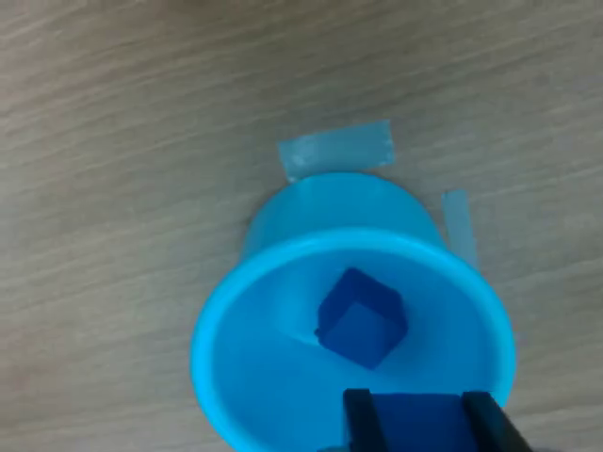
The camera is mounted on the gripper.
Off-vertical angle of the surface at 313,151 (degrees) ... 89
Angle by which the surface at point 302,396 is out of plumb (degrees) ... 1
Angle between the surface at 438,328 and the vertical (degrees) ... 5
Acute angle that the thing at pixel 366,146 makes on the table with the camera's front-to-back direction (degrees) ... 76
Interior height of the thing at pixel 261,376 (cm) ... 7
